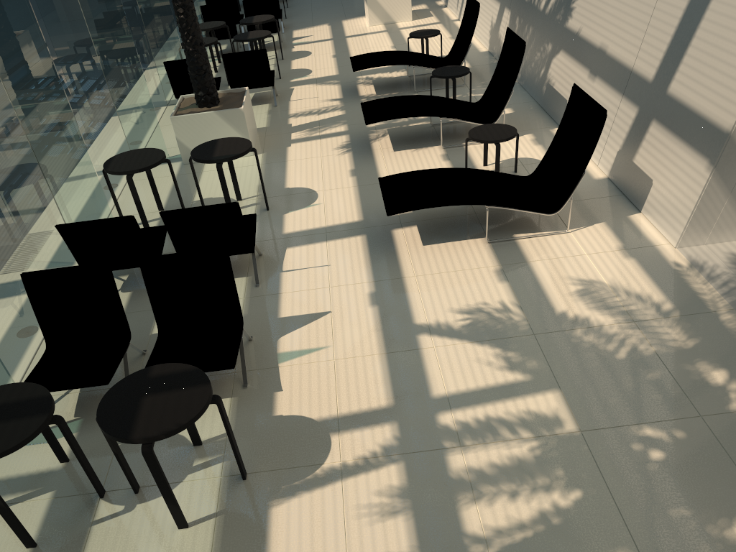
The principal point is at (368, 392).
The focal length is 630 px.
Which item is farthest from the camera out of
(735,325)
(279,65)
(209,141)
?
(279,65)

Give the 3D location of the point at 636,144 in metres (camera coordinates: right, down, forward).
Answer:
(2.83, -2.61, 6.61)

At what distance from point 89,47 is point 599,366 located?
732 cm

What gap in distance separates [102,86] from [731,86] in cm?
719

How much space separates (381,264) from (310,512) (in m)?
3.06

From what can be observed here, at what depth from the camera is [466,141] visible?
285 inches

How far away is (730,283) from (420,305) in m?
2.66

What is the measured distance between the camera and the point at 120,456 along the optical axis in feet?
13.1

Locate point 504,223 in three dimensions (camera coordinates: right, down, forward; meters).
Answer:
(1.44, -1.77, 6.58)

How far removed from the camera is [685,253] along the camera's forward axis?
19.1 ft

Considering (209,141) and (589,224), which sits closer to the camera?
(589,224)

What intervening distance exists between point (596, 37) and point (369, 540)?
6.99 m

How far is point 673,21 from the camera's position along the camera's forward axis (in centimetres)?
605

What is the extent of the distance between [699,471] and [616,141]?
4.59 metres

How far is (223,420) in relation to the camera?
385 cm

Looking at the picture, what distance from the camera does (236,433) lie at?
4.57 m

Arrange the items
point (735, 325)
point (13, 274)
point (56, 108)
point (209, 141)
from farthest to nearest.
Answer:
point (209, 141)
point (56, 108)
point (13, 274)
point (735, 325)

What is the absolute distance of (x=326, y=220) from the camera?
7.06m

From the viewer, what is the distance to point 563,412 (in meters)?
4.41

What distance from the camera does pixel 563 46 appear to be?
8.50 meters

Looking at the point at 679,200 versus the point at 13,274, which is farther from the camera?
the point at 679,200

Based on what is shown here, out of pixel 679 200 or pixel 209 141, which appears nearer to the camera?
pixel 679 200

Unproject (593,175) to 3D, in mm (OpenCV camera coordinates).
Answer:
(2613, -2524, 7268)
